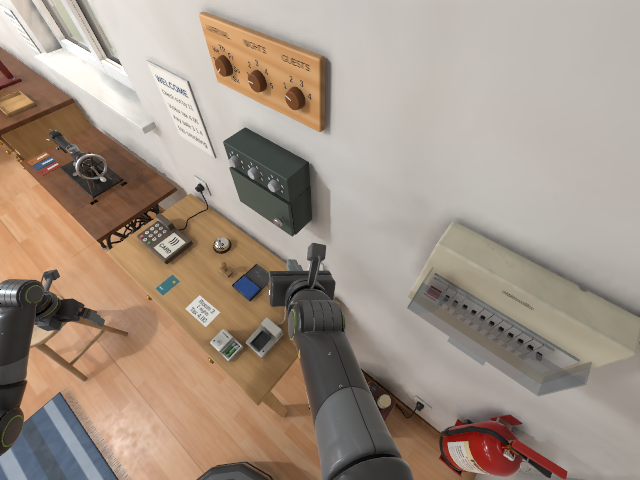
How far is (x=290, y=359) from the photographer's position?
43.94 inches

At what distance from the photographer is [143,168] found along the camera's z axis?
1.75 meters

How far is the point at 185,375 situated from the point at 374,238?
1.61 m

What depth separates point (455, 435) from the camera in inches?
43.69

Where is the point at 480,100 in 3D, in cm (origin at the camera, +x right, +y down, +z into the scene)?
(22.4, -19.4, 41.8)

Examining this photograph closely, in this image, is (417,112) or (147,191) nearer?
(417,112)

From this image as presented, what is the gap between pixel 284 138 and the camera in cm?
77.0

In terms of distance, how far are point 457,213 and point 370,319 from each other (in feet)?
2.37

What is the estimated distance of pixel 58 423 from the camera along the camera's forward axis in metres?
1.67

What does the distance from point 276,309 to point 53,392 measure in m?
1.61

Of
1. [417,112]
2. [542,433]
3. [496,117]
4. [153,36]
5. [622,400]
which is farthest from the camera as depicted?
[542,433]

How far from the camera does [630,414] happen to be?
0.63 metres

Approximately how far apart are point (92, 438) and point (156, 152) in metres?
1.58

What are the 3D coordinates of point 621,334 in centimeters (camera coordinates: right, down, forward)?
(45.8, 14.4, 45.6)

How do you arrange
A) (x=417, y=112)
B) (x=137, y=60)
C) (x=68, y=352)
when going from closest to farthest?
(x=417, y=112) → (x=137, y=60) → (x=68, y=352)

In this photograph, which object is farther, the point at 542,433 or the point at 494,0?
the point at 542,433

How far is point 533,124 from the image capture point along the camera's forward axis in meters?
0.40

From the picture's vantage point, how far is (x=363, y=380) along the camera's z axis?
0.32 m

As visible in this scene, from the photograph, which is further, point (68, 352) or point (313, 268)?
point (68, 352)

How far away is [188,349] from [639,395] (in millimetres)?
1998

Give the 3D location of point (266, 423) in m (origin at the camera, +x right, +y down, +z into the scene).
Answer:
(-0.297, 1.019, 1.667)

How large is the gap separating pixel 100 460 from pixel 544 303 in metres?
2.14

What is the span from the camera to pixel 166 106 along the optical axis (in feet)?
3.64
